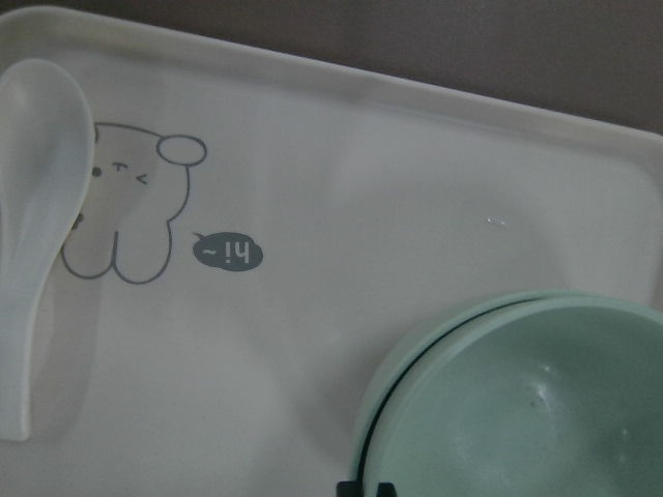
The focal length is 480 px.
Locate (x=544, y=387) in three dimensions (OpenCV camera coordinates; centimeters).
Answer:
(8.5, 5.5, 19.4)

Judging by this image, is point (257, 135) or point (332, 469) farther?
point (332, 469)

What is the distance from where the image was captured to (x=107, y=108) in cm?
18.6

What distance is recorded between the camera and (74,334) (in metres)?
0.194

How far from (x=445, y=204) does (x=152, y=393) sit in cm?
14.8

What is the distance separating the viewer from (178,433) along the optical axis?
205mm

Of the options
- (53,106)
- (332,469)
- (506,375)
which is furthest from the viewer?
(332,469)

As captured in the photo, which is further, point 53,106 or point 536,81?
point 536,81

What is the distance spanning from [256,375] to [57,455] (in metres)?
0.087

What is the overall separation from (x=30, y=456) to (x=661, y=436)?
0.816 ft

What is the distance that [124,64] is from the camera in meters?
0.185

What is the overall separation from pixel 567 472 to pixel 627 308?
71mm

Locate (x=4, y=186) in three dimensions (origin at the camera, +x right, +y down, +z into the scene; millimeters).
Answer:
(-119, -23, 174)

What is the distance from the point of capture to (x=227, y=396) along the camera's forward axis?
0.206 meters

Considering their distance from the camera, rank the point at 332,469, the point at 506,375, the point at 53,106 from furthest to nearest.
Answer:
the point at 332,469, the point at 506,375, the point at 53,106

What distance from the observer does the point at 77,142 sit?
172 millimetres

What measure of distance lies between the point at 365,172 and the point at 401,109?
0.030 m

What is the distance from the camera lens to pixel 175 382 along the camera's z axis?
20.2cm

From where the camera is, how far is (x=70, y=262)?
0.191 metres

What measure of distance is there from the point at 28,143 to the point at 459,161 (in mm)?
167

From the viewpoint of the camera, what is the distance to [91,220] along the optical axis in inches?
7.48

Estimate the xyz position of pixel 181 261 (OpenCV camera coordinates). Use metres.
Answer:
(-0.061, 0.004, 0.197)

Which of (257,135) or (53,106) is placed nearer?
(53,106)
